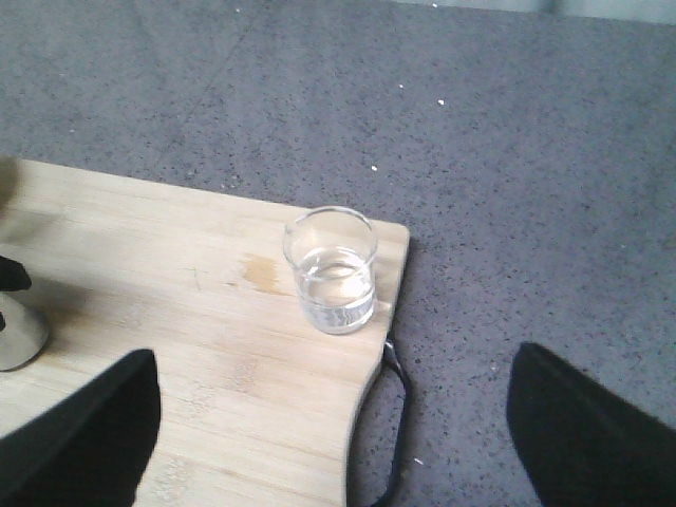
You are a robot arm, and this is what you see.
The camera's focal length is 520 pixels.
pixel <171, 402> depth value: 10.9 inches
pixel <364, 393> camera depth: 11.0 inches
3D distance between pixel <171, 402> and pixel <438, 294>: 6.7 inches
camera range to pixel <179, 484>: 9.9 inches
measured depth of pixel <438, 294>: 13.1 inches
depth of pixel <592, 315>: 12.5 inches
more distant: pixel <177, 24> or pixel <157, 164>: Pixel <177, 24>
